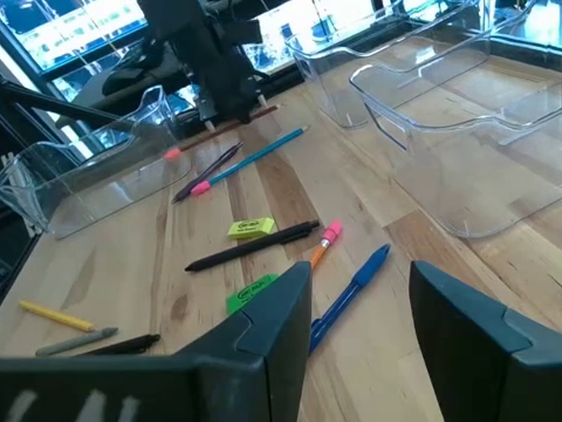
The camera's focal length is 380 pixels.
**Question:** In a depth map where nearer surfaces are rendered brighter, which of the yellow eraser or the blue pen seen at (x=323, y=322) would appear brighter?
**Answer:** the blue pen

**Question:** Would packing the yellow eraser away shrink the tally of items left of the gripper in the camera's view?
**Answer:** yes

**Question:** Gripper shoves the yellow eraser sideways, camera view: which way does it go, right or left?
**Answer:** left

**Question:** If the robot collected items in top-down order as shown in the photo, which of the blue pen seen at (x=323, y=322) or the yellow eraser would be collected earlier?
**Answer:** the yellow eraser

